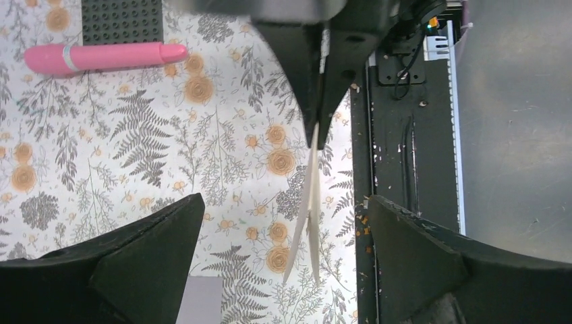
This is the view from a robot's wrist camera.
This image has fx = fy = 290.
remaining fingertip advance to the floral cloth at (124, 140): 24.0 centimetres
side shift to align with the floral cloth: 25.5 centimetres left
